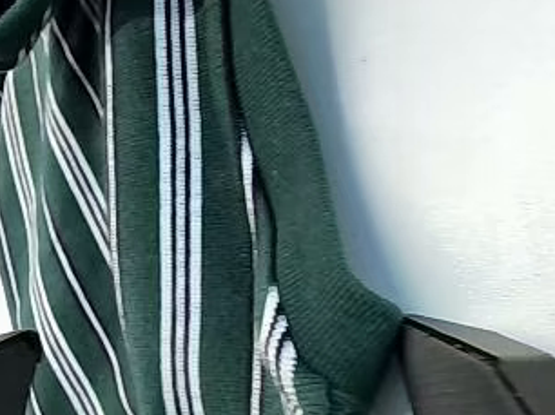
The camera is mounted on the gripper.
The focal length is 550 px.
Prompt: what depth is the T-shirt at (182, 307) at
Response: 0.119 metres

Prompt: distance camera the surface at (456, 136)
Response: 0.104 metres

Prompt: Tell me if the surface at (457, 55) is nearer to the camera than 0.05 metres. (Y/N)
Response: N

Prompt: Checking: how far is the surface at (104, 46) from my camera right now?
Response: 0.144 metres

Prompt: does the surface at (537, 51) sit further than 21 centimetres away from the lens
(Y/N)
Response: N

